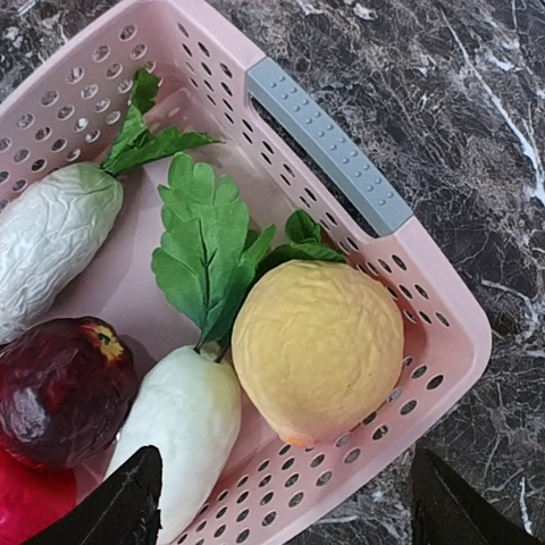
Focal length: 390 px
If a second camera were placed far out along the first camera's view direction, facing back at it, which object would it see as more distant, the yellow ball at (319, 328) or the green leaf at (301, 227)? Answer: the yellow ball
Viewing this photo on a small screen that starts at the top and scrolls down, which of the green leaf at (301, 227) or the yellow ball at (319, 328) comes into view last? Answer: the yellow ball
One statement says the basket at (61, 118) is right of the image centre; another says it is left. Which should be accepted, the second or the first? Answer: the second
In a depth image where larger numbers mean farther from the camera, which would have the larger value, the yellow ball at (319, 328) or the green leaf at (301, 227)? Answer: the green leaf
